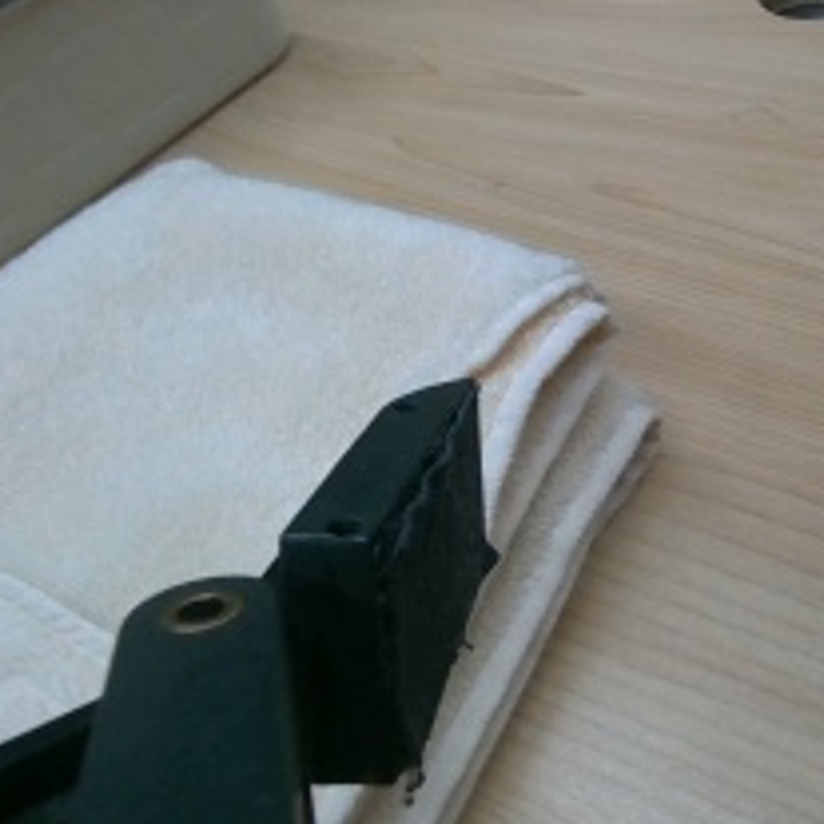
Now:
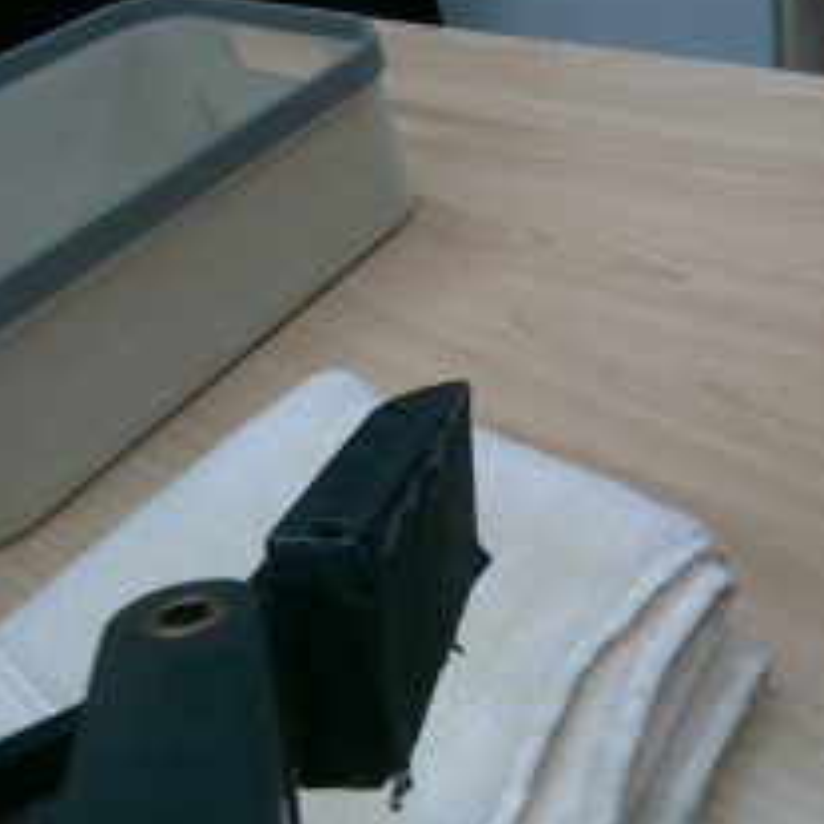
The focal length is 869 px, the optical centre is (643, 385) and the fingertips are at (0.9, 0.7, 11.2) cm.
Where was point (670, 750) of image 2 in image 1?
[548, 492]
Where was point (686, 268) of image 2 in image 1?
[579, 85]
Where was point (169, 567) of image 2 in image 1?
out of view
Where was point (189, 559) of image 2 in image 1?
[14, 331]
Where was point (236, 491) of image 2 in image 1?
[68, 266]
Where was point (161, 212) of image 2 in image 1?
out of view
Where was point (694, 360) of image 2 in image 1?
[587, 166]
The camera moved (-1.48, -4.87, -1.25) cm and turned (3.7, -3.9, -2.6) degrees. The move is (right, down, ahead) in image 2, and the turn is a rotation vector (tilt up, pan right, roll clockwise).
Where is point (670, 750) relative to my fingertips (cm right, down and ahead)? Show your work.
Match in image 1: (548, 492)
Lens distortion: small
Corrected for the turn = (548, 492) rotated by (-3.7, 3.9, 2.6) degrees = (601, 546)
Parallax in y = 546 − 750 = -204 px
Pixels from centre = 546 − 385 = 161 px
Depth = (focal length × move down − pixels from centre × move ahead) / parallax = (869 × (-4.87) − 161 × (-1.25)) / (-204) = (-4232.03 − (-201.25)) / (-204) = -4030.78 / (-204) = 19.8 cm
Right of the camera = (x − centre x) × depth / focal length = (670 − 643) × 19.8 / 869 = 0.6 cm
Down from the camera = (y − centre y) × depth / focal length = (750 − 385) × 19.8 / 869 = 8.3 cm
Offset = (right, down, depth) − fingertips = (0.6, 8.3, 19.8) − (0.9, 0.7, 11.2) = (-0.3, 7.6, 8.6) cm
Between the fingers? no
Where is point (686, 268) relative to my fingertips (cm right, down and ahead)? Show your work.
Match in image 1: (579, 85)
Lens distortion: small
Corrected for the turn = (579, 85) rotated by (-3.7, 3.9, 2.6) degrees = (651, 146)
Parallax in y = 146 − 268 = -122 px
Pixels from centre = 146 − 385 = -239 px
Depth = (focal length × move down − pixels from centre × move ahead) / parallax = (869 × (-4.87) − (-239) × (-1.25)) / (-122) = (-4232.03 − 298.75) / (-122) = -4530.78 / (-122) = 37.1 cm
Right of the camera = (x − centre x) × depth / focal length = (686 − 643) × 37.1 / 869 = 1.8 cm
Down from the camera = (y − centre y) × depth / focal length = (268 − 385) × 37.1 / 869 = -5.0 cm
Offset = (right, down, depth) − fingertips = (1.8, -5.0, 37.1) − (0.9, 0.7, 11.2) = (0.9, -5.7, 25.9) cm
Between the fingers? no
